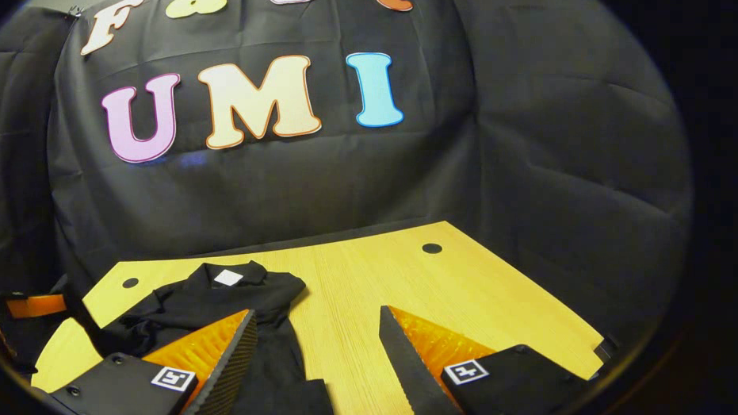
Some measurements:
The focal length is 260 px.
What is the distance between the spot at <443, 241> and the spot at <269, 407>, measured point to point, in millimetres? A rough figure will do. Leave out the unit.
579
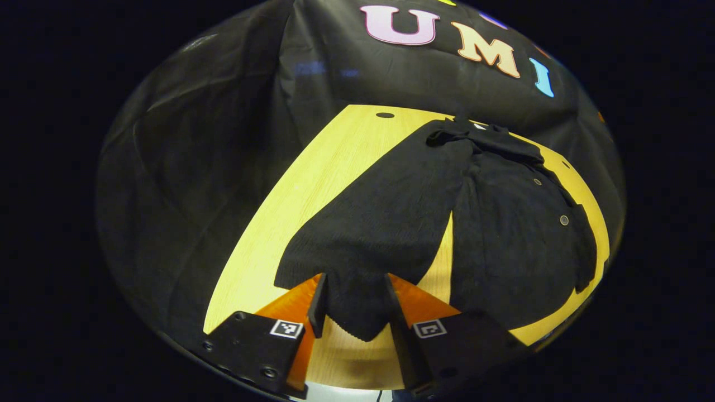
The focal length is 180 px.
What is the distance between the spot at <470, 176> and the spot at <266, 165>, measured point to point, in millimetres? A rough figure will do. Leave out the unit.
636
